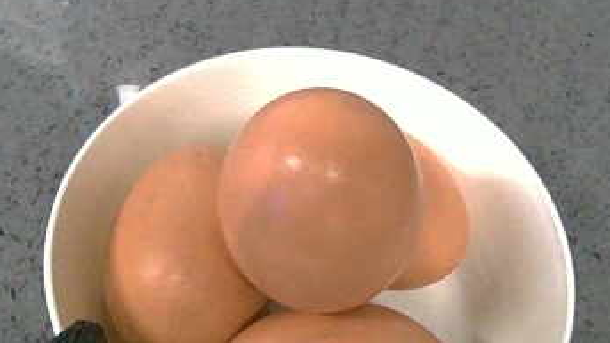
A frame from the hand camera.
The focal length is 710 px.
Is the orange-brown egg near <321, 191> more than 2.4 cm in width? Reply YES or NO.
YES
Estimate the distance that separates the white bowl near <498, 311> and the orange-brown egg near <321, 191>. Measure in centimeters.
7.3
Identify the one closer to the camera: the orange-brown egg near <321, 191> or the white bowl near <498, 311>.
orange-brown egg
